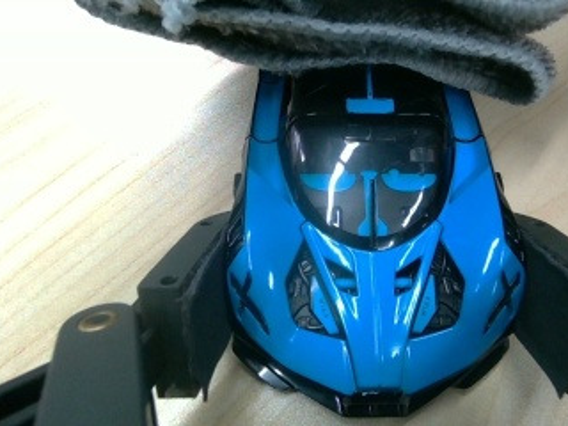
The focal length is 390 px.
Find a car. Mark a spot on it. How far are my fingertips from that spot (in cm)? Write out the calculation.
Where the fingertips would meet: at (361, 238), depth: about 11.4 cm
Car: at (377, 252), depth: about 7.8 cm
Ahead = object depth - fingertip depth = 7.8 - 11.4 = -3.6 cm
Right of the fingertips: about 0.0 cm
Down from the fingertips: about 0.1 cm
Straight-line distance = sqrt(ahead^2 + right^2 + down^2) = sqrt((-3.6)^2 + 0.0^2 + 0.1^2) = 3.6 cm
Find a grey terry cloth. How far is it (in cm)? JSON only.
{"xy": [457, 39], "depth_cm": 8.2}
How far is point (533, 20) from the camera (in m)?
0.079
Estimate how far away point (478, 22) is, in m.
0.083
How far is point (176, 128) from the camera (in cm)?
13.6
